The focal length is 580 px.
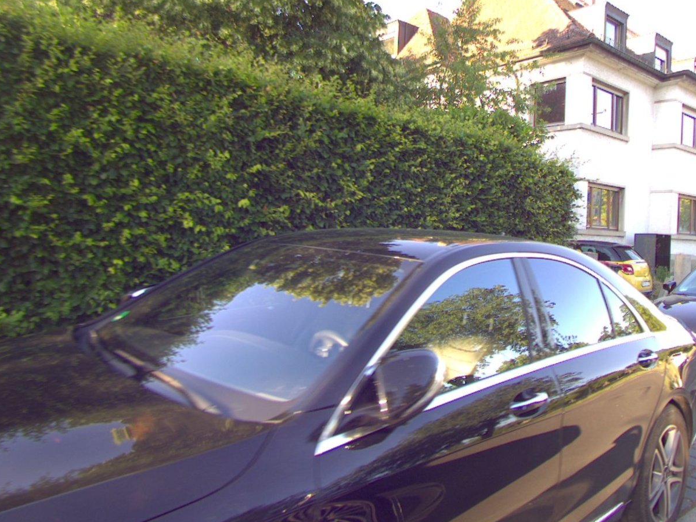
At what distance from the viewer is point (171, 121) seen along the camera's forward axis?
5360 mm

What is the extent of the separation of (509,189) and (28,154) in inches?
264

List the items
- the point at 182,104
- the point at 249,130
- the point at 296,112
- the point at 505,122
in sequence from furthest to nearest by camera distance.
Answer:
the point at 505,122
the point at 296,112
the point at 249,130
the point at 182,104

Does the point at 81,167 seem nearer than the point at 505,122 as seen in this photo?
Yes

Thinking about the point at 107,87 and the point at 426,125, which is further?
the point at 426,125

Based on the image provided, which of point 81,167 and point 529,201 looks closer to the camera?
point 81,167

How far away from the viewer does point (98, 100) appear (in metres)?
4.92

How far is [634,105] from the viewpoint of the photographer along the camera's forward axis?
18.4 meters

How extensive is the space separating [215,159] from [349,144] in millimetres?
2010

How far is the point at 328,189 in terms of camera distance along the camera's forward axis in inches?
265

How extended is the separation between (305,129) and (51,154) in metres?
2.65

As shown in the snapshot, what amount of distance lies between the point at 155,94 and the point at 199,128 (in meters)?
0.51

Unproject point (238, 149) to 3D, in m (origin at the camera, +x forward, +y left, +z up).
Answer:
(5.86, 1.11, 1.09)

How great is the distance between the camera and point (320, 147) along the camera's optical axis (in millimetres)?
6545

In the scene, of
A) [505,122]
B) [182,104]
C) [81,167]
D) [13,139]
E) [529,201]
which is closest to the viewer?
[13,139]

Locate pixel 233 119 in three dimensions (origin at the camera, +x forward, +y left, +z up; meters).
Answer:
(5.73, 1.13, 1.35)

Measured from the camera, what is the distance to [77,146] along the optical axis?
15.8 feet

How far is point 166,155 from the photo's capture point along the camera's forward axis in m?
5.34

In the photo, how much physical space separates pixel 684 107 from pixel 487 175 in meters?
14.8

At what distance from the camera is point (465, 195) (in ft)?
27.0

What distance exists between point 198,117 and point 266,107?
2.79 feet

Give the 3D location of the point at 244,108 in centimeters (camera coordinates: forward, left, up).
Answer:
(575, 103, 147)

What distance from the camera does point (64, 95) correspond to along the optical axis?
4750 mm
